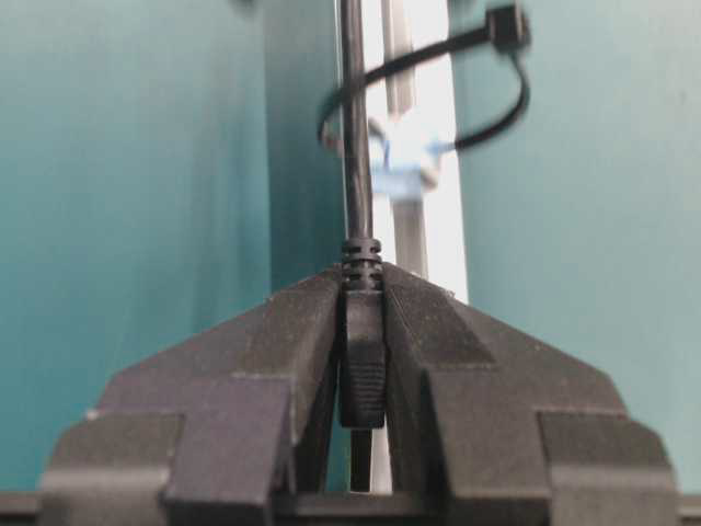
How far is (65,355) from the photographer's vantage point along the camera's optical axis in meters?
0.200

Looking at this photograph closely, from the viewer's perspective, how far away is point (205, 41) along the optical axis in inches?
8.47

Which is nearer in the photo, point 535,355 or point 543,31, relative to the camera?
point 535,355

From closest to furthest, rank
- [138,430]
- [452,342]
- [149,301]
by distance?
[138,430]
[452,342]
[149,301]

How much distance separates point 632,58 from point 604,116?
22 mm

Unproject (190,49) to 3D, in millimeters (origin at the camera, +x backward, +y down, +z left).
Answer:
(-214, -64, 46)

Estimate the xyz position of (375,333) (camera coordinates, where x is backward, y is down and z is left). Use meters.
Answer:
(-0.136, 0.015, -0.007)

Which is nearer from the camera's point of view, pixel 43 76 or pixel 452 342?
pixel 452 342

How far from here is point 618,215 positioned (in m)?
0.214

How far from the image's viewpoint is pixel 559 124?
0.714 ft

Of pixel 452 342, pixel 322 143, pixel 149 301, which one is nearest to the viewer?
pixel 452 342

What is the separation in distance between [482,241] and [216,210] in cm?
8.1

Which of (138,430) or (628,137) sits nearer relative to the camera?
(138,430)

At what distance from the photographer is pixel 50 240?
20.4cm

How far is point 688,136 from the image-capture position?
21.9 centimetres

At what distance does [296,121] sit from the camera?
8.38 inches

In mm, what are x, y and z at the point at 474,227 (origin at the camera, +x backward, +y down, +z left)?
(-212, -10, -41)

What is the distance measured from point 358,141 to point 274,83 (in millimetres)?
70

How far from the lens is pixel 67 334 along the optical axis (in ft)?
0.658

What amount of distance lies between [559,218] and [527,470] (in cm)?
16.1

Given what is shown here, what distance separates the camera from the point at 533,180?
0.215 meters

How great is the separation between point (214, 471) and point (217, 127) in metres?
0.160

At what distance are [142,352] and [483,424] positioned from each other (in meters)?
0.149
